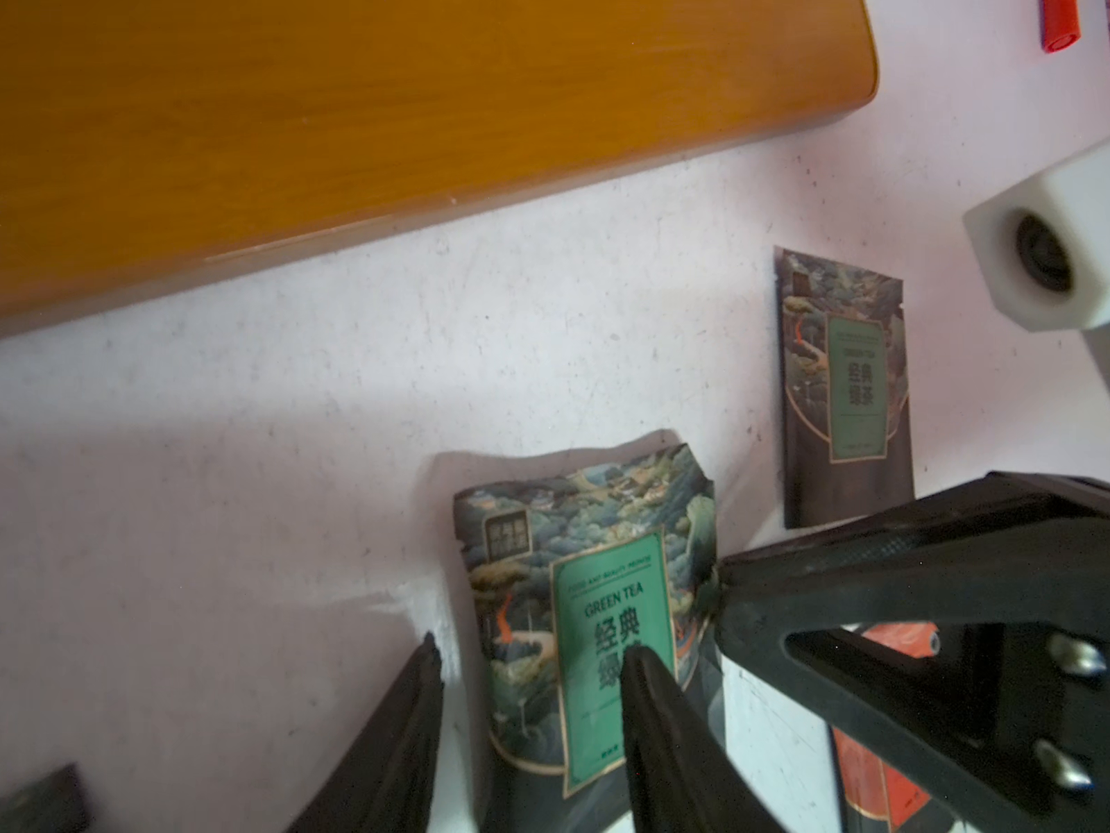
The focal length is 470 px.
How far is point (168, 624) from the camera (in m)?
0.078
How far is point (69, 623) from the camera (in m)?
0.072
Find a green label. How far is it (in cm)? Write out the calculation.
Location: (609, 585)
Opposite edges: (608, 549), (622, 760)
Size in pixels = √((622 − 608)² + (760 − 549)²) = 211 px
Physical size ≈ 5.0 cm
Distance = focal length × physical size ÷ size in pixels = 470 × 5.0 ÷ 211 = 11.1 cm
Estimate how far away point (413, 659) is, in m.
0.088
